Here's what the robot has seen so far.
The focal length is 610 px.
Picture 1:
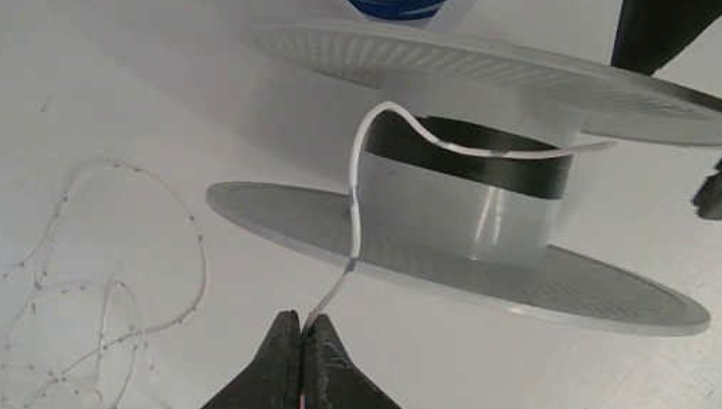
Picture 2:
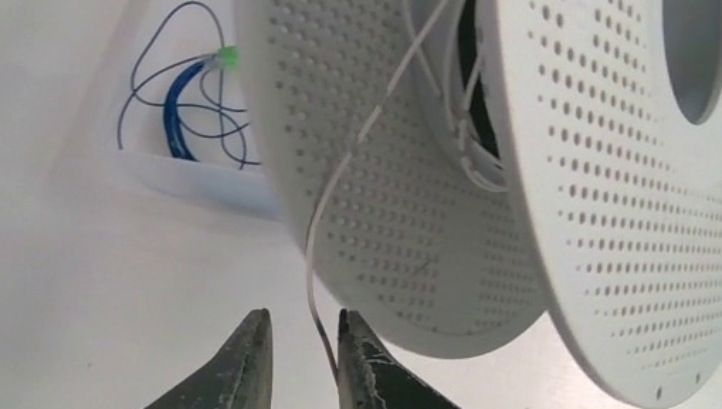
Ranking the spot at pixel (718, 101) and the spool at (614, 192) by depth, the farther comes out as the spot at pixel (718, 101).
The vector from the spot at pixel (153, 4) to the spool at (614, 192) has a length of 48.1 cm.
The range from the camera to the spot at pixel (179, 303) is 39.3 cm.
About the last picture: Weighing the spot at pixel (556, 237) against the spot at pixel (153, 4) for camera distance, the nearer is the spot at pixel (556, 237).
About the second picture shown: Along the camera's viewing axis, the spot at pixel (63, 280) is 39.3 cm out.
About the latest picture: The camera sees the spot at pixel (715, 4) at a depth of 18.6 cm.
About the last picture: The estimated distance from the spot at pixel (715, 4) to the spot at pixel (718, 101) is 2.9 cm.
